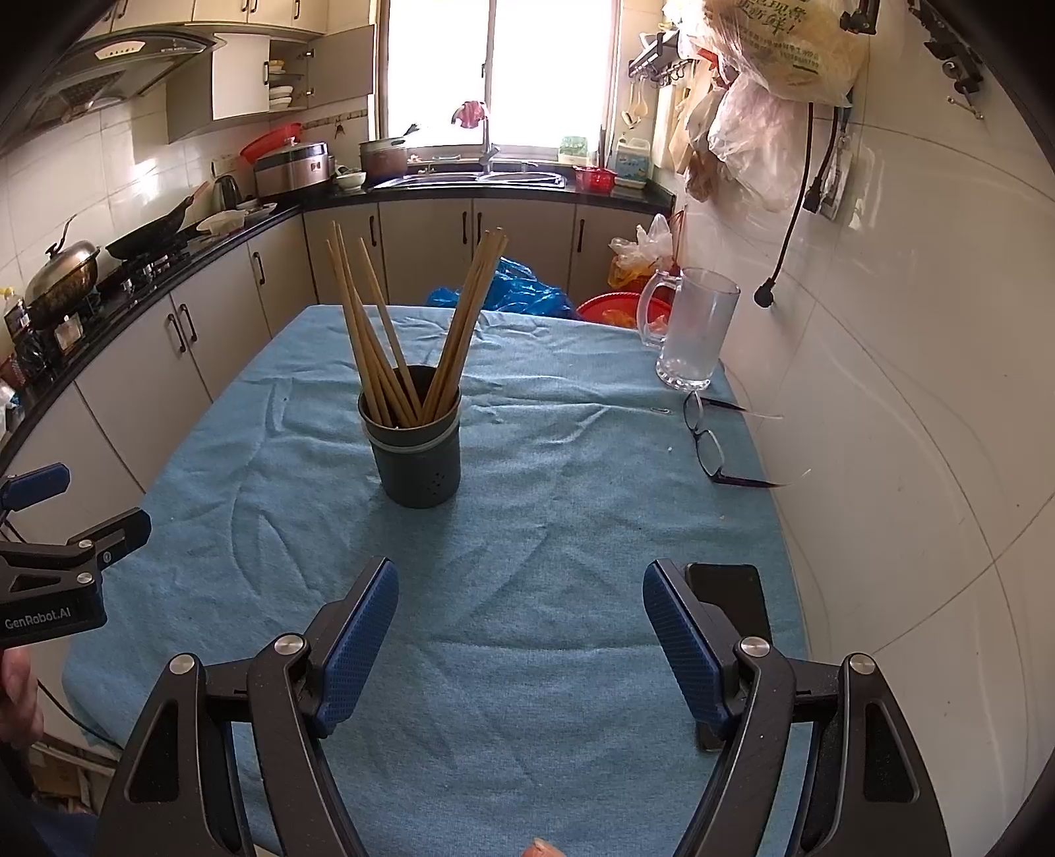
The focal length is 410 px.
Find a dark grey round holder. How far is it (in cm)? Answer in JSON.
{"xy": [419, 462], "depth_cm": 30.5}
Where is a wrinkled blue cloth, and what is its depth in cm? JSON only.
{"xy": [521, 707], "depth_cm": 23.8}
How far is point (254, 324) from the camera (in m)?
1.164
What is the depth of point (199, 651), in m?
0.224
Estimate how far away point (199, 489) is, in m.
0.336
